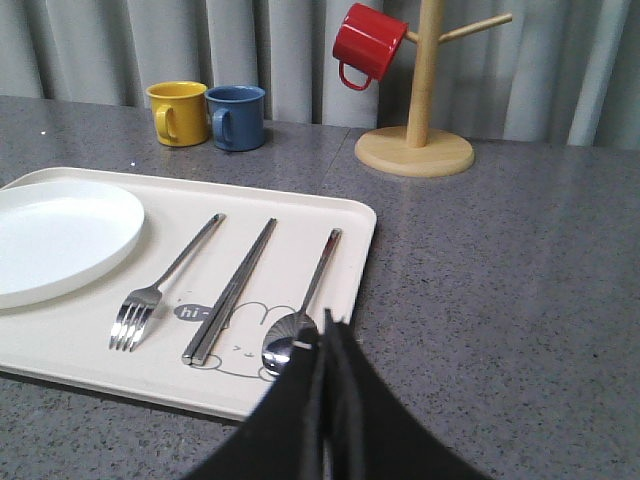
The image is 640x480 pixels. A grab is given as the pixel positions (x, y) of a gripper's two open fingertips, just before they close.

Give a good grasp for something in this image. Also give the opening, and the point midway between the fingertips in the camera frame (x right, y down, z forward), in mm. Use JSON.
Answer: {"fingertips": [[157, 271], [191, 277]], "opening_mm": 30, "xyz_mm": [-114, 36, 394]}

